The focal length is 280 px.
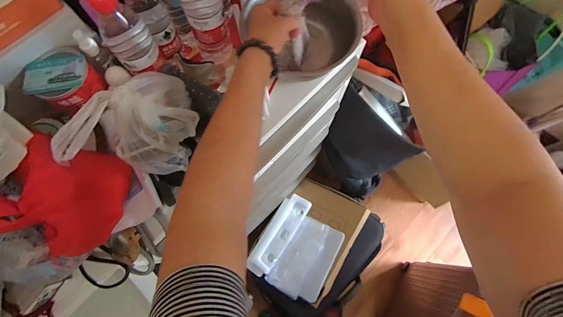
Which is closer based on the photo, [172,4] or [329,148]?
[172,4]

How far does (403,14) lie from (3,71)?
522 millimetres

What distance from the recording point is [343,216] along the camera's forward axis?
1.080 metres

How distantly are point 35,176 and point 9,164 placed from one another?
0.086m

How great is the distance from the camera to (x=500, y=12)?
115.2 cm

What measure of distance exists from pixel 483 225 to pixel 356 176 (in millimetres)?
806

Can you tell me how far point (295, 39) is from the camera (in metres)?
0.472

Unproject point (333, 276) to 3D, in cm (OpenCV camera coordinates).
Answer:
(19.0, 43.8, 102.8)

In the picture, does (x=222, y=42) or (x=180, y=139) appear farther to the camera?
(x=222, y=42)

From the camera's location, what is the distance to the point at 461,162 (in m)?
0.299

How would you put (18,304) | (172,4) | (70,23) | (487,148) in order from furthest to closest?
(172,4) → (70,23) → (18,304) → (487,148)

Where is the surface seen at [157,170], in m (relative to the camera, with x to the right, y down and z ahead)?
(-0.187, 0.018, 0.412)

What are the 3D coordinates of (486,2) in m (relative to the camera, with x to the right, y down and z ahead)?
(0.792, -0.605, 1.133)

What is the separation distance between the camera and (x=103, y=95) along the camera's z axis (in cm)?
31.9

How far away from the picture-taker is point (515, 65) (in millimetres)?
1121

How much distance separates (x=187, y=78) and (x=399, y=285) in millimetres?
1317

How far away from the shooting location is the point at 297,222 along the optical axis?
3.640 ft

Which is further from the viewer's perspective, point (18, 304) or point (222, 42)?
point (222, 42)

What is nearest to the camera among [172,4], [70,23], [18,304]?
[18,304]

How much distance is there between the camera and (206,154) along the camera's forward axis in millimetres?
306

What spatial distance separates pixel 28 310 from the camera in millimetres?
371

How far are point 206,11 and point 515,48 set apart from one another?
1.279 metres

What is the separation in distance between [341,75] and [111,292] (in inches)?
23.99
